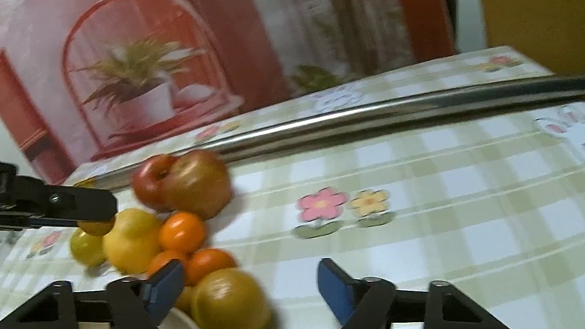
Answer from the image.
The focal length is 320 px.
Input: To crop this photo so the brown fruit seen at 196,186 is cut out but the yellow-green fruit seen at 86,248 stays in, which side should be trimmed: right or left?
Output: right
Input: Moving the center of a region of interest from the brown fruit seen at 196,186 over to the yellow-green fruit seen at 86,248, is the horizontal move to the right or left?
Output: left
Input: In OpenGL-style texture coordinates with v = 0 at the bottom of the image, which has the greater v, the yellow-green fruit seen at 86,248 or the brown fruit seen at 196,186?
Output: the brown fruit
